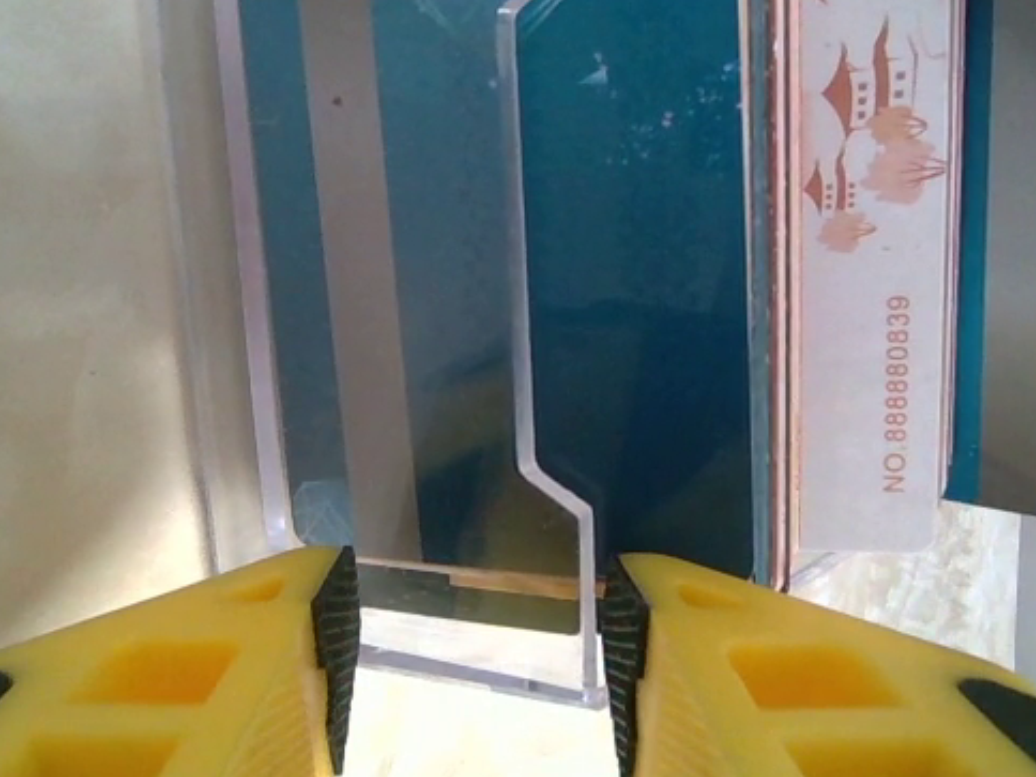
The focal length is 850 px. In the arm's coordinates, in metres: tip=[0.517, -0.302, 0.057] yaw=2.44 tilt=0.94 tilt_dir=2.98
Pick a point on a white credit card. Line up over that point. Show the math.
White credit card: at (878, 131)
Spot straight below the gripper: (449, 579)
Error right in the image ≈ 0.040 m
Error up in the image ≈ 0.053 m
Image right, in the arm's axes = (cos(yaw), sin(yaw)) = (cos(2.44), sin(2.44)) = (-0.764, 0.645)
Image up, in the arm's axes = (-sin(yaw), cos(yaw)) = (-0.645, -0.764)
Move = error right × image right + error up × image up = 0.040 × (-0.764, 0.645) + 0.053 × (-0.645, -0.764) = (-0.065, -0.015) m
Target = tip + move = (0.517, -0.302) + (-0.065, -0.015) = (0.452, -0.317) m
Length of the move = √((-0.065)² + (-0.015)²) = 0.067 m
Lined up before moving (within 0.02 m)? 0.067 ≥ 0.02, so no
